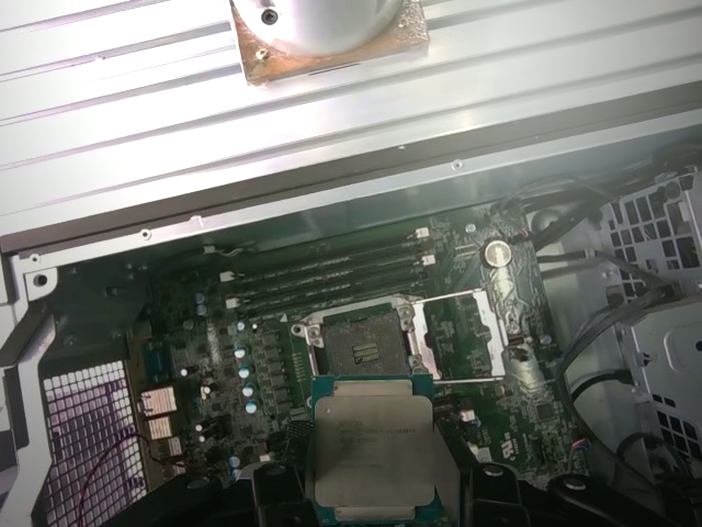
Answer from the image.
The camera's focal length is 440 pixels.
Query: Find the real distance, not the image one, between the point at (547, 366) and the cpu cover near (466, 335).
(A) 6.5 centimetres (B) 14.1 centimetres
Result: (A) 6.5 centimetres
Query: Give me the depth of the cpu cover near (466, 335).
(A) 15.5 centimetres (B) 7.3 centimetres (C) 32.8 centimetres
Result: (C) 32.8 centimetres
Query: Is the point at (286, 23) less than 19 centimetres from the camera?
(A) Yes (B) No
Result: (B) No
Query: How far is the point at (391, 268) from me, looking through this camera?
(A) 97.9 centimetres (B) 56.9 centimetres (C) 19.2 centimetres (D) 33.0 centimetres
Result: (D) 33.0 centimetres
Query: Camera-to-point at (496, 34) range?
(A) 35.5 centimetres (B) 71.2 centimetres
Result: (A) 35.5 centimetres
